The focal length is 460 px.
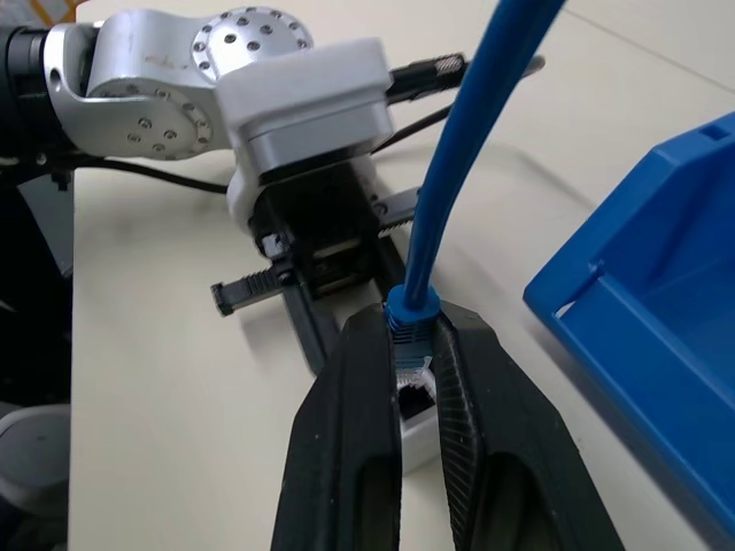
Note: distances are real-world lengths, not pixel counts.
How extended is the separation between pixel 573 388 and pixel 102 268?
24.1 cm

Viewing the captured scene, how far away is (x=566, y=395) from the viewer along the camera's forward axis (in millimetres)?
172

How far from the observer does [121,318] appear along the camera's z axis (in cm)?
22.4

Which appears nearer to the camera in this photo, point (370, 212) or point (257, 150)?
point (257, 150)

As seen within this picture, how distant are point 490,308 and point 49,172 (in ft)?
0.766

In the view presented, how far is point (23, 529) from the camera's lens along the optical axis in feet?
0.916

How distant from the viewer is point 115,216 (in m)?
0.270

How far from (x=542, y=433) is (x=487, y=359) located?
14mm

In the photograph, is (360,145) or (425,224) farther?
(360,145)

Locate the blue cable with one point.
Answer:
(459,171)

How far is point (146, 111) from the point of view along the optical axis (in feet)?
0.665

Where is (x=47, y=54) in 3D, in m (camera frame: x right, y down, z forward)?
(-0.137, -0.096, 0.196)

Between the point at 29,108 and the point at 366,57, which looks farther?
the point at 29,108

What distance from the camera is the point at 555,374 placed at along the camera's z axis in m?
0.178

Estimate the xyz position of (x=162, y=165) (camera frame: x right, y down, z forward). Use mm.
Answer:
(-130, -71, 294)

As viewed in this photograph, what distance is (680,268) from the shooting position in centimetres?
18.8

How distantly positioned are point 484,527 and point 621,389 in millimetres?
101

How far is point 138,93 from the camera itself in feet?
0.642
